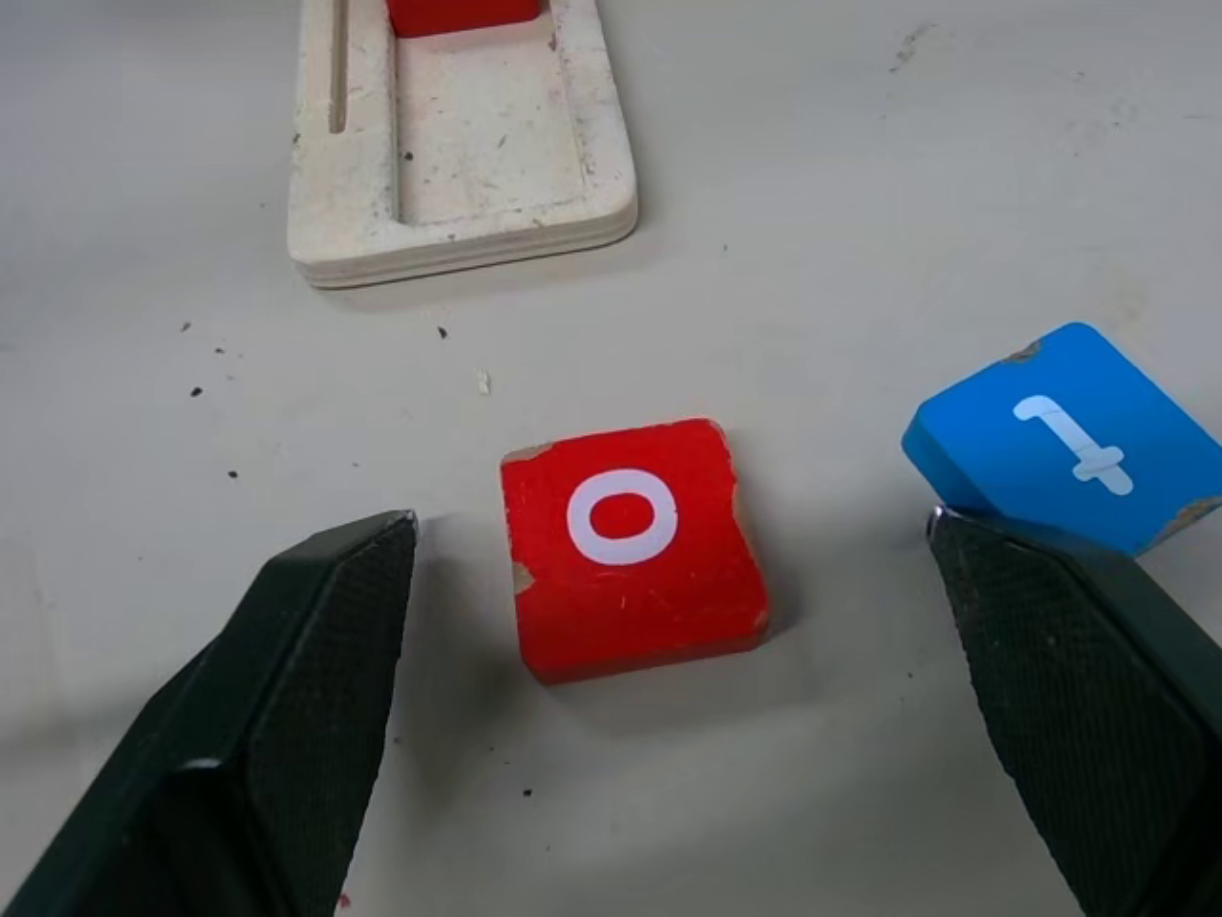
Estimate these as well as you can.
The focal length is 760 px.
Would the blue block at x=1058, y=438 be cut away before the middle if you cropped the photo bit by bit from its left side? No.
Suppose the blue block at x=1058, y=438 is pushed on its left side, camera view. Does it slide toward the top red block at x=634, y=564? No.
